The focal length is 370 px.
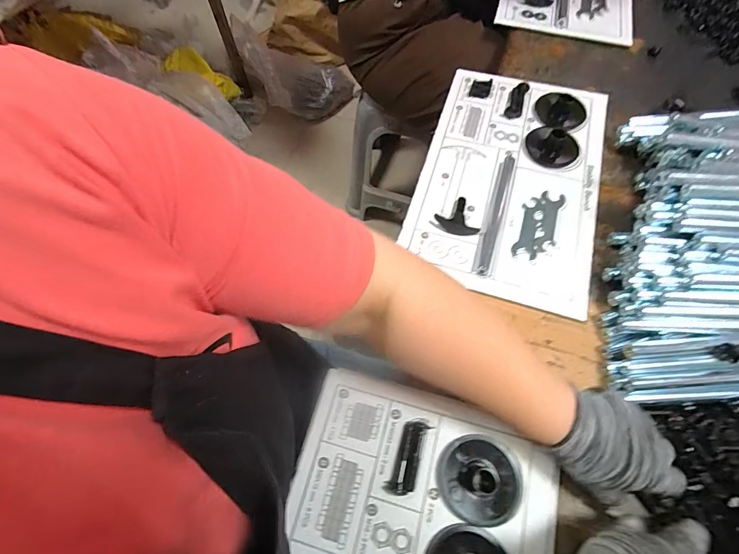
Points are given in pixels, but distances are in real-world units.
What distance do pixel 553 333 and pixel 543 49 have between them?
19.90 inches

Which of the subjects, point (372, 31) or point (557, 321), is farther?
point (372, 31)

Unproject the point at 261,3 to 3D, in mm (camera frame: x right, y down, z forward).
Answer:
(-605, -1540, 2104)

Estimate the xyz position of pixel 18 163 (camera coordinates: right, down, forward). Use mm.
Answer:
(-121, -39, 129)

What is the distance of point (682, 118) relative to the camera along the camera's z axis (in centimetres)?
43.9

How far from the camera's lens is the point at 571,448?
288 millimetres

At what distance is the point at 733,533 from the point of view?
0.994 ft

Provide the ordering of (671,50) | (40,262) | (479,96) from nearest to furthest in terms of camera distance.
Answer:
(40,262) < (479,96) < (671,50)

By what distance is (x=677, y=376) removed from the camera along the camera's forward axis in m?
0.36

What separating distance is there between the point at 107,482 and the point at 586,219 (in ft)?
1.71

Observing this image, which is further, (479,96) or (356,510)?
(479,96)

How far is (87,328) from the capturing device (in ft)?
0.49

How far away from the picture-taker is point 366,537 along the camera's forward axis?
0.32m

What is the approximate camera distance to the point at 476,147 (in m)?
0.53

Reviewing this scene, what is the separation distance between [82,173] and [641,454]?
393 mm

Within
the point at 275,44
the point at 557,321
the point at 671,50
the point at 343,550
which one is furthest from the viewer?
the point at 275,44

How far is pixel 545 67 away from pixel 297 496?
702mm

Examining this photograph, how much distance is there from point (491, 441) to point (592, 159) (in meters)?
0.40

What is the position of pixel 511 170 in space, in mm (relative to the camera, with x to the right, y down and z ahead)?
(190, -143, 501)

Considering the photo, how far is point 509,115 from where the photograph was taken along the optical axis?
550 millimetres

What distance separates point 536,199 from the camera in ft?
1.58

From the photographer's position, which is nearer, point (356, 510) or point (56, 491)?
point (56, 491)

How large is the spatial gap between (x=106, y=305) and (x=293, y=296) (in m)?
0.09
